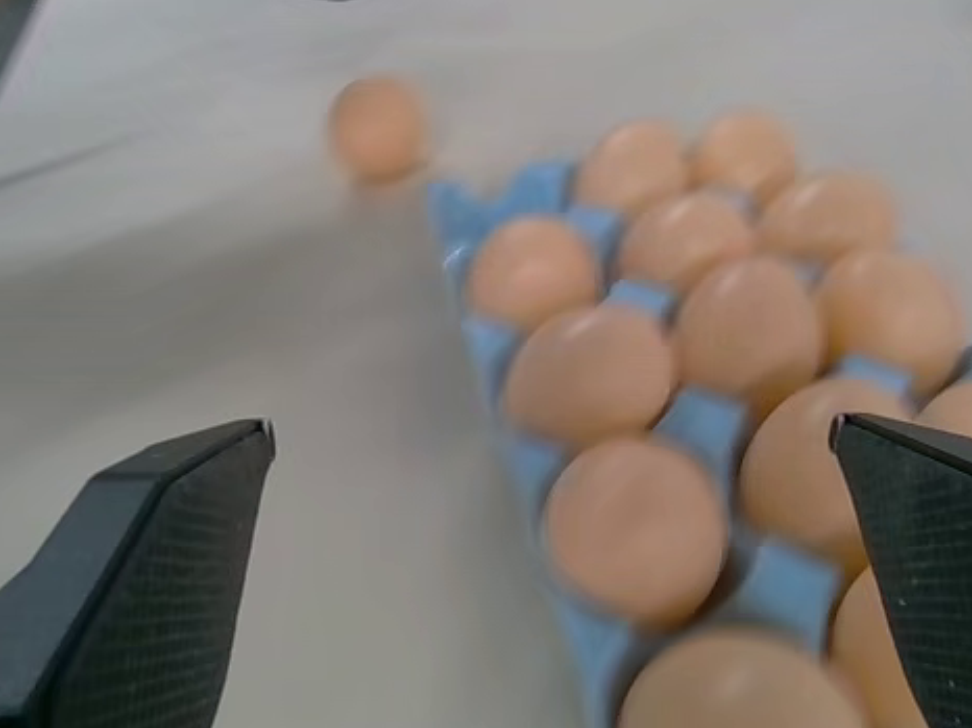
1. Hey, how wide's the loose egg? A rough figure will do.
about 5 cm
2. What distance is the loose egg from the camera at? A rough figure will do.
about 34 cm
